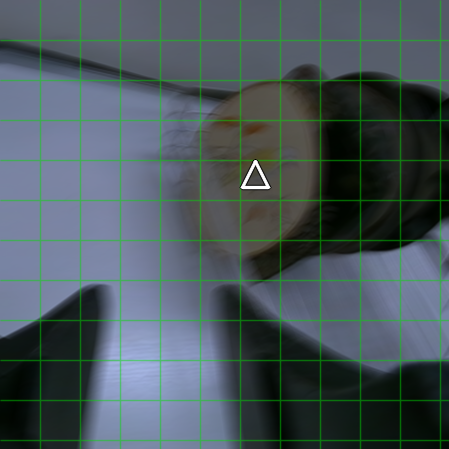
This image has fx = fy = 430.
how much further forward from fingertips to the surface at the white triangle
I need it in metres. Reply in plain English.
0.282 meters more.
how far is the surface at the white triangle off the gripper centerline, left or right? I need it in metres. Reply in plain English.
From here, 0.096 meters to the right.
